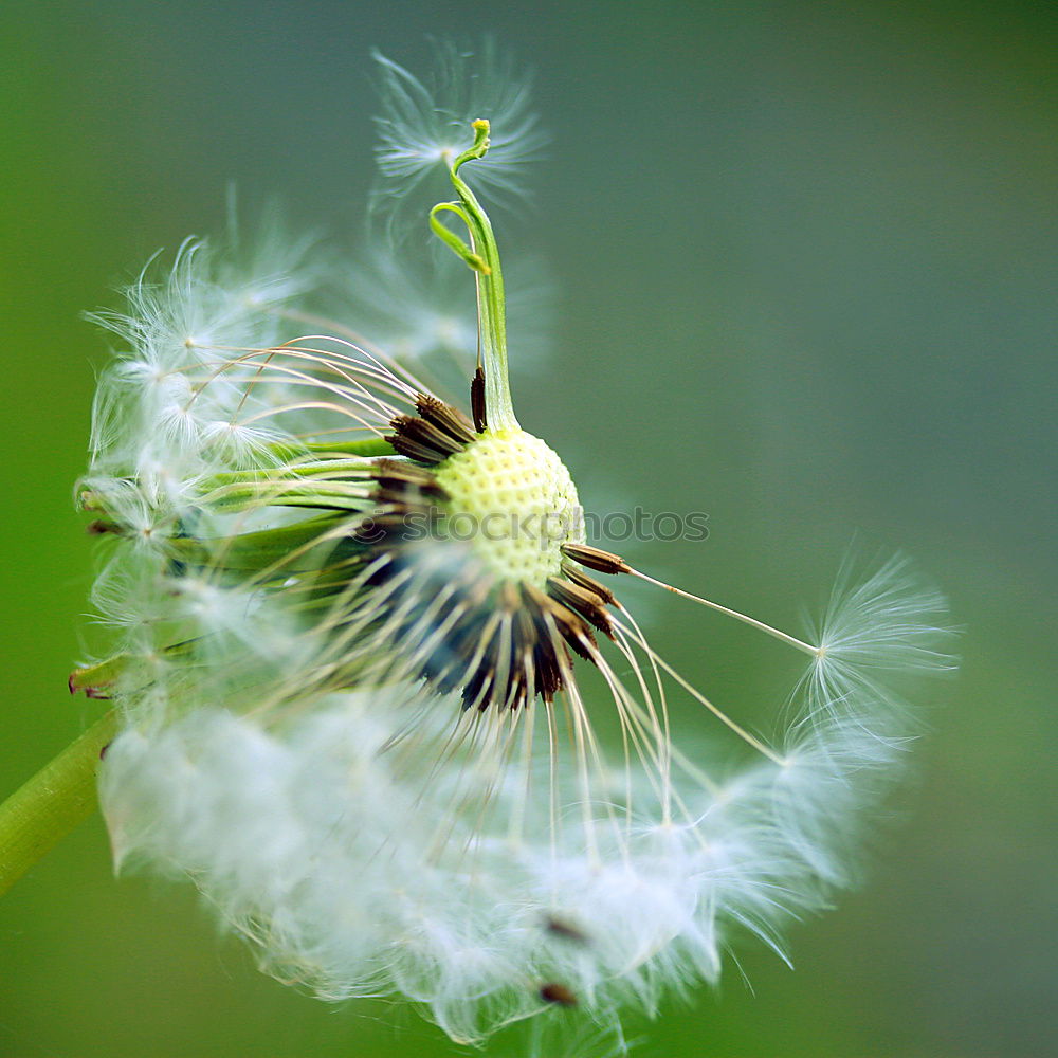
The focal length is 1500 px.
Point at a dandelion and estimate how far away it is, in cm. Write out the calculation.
Pixel: (435, 668)
Opposite edges: (109, 320), (724, 949)
Size in pixels = sqrt((724 - 109)^2 + (949 - 320)^2) = 880 px
True size ≈ 4.1 cm
Depth = focal length * true size / size in pixels = 1500 * 4.1 / 880 = 7.0 cm
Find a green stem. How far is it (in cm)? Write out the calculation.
Pixel: (485, 283)
Opposite edges: (474, 122), (504, 429)
Size in pixels = sqrt((504 - 474)^2 + (429 - 122)^2) = 308 px
True size ≈ 1.5 cm
Depth = focal length * true size / size in pixels = 1500 * 1.5 / 308 = 7.3 cm
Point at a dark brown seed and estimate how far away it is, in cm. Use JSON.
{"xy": [581, 603], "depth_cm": 7.0}
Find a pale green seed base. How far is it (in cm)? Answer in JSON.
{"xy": [513, 505], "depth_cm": 6.7}
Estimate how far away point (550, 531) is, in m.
0.068
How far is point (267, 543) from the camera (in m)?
0.066
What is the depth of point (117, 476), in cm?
7.1
